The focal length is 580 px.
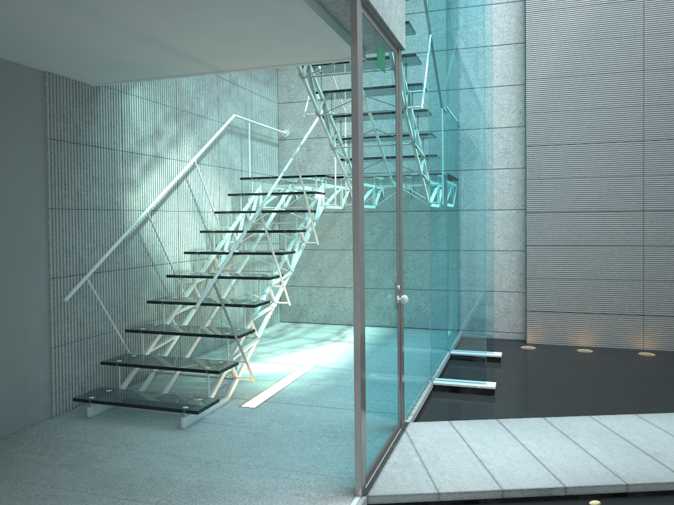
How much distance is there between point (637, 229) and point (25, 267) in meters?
4.82

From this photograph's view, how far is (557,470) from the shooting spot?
2603 mm

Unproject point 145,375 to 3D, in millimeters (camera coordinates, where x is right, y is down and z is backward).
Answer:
(-1379, 1036, -4207)

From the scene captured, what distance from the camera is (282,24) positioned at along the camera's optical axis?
259 centimetres

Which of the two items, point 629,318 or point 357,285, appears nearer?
point 357,285

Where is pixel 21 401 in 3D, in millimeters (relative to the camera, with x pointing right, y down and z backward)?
(-1726, 926, -3191)

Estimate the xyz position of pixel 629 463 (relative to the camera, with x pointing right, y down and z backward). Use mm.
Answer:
(1337, 1059, -2665)

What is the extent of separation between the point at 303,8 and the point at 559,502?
2.30 metres

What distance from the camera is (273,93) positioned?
6.35m

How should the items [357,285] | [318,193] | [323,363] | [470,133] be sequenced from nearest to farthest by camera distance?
[357,285], [470,133], [323,363], [318,193]

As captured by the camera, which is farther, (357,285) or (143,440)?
(143,440)

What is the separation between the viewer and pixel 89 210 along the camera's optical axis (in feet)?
12.0

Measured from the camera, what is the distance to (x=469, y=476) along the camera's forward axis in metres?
2.55

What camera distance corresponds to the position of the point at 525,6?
17.9ft

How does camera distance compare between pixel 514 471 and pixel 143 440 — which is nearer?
pixel 514 471

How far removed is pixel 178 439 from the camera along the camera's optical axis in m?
3.02

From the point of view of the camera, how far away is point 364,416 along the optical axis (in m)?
2.41

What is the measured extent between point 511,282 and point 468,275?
192 centimetres

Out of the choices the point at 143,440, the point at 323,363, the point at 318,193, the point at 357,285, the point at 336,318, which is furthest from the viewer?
the point at 336,318

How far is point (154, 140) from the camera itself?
14.2 ft

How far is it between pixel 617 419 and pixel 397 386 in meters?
1.29

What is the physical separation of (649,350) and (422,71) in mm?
3333

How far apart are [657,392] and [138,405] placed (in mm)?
3344
